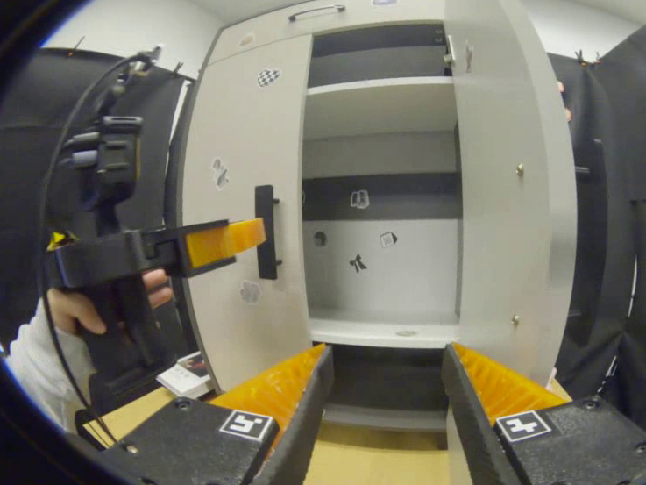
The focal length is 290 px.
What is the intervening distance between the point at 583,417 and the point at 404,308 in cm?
46.4

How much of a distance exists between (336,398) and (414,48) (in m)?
0.63

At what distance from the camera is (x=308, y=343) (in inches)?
10.55

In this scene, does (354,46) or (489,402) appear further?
(354,46)

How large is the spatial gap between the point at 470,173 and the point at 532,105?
0.486 feet

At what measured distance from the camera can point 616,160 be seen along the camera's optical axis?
1.085ft

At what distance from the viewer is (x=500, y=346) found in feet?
0.41

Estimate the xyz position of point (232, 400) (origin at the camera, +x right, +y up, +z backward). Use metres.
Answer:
(-0.039, -0.068, -0.089)

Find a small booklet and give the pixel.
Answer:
[187, 374]

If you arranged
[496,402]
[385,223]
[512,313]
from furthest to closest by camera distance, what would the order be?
[385,223] > [512,313] > [496,402]

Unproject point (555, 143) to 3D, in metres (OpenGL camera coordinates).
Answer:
(0.079, 0.041, -0.068)

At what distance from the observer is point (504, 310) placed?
125mm

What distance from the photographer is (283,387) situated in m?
0.10

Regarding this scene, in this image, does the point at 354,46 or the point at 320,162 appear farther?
the point at 320,162

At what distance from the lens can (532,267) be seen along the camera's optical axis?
90 millimetres

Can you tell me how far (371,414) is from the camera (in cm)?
33.9

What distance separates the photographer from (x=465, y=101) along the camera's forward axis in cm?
19.8

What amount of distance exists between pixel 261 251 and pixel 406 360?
34.6cm
